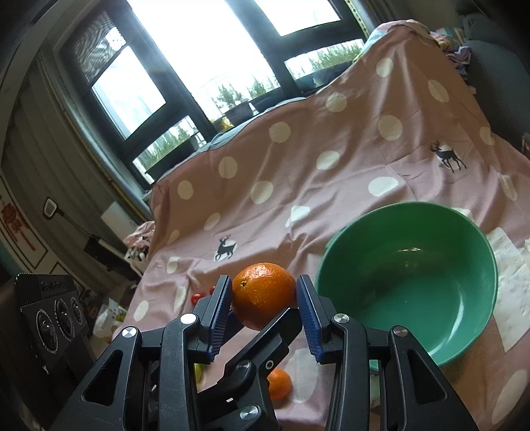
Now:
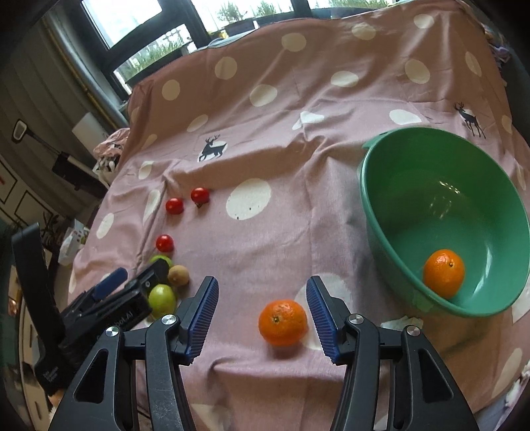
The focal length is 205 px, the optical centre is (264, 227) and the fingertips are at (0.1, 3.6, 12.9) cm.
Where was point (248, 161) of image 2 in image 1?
[250, 262]
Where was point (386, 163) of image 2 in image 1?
[350, 251]
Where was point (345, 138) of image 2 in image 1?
[327, 227]
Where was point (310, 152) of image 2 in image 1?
[295, 250]
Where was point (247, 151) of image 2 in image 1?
[249, 253]
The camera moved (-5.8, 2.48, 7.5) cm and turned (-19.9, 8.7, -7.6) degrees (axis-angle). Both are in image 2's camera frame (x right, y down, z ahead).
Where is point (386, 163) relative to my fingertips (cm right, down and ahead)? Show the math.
In image 1: (350, 251)
Lens distortion: too large to triangulate
Depth ~ 18.1 cm
Right of the camera ~ 12.9 cm
Down from the camera ~ -6.8 cm
From the fingertips = (right, down, depth) - fingertips = (12.9, -6.8, 18.1) - (0.1, 3.6, 12.9) = (12.8, -10.4, 5.2) cm
If I closed now, would that point be between the fingertips? no
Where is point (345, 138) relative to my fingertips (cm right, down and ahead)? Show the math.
In image 1: (327, 227)
Lens distortion: too large to triangulate
Depth ~ 27.3 cm
Right of the camera ~ 12.4 cm
Down from the camera ~ -13.6 cm
From the fingertips = (right, down, depth) - fingertips = (12.4, -13.6, 27.3) - (0.1, 3.6, 12.9) = (12.3, -17.2, 14.4) cm
If I closed now, would that point be between the fingertips? no
